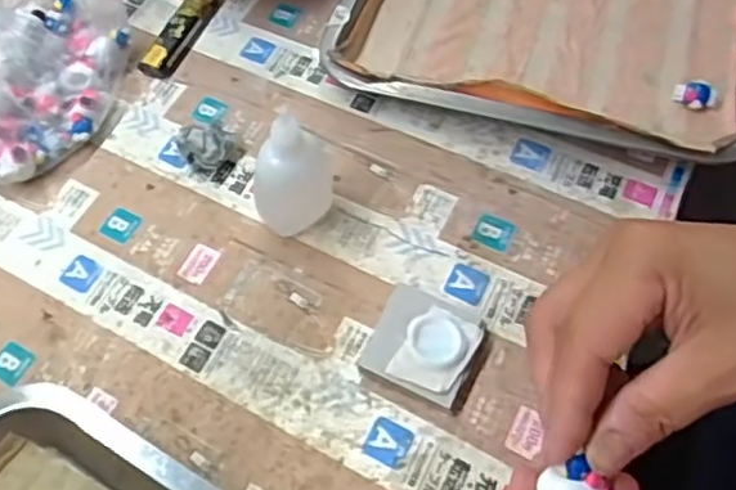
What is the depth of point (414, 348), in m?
0.367
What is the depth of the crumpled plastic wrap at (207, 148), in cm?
45.9
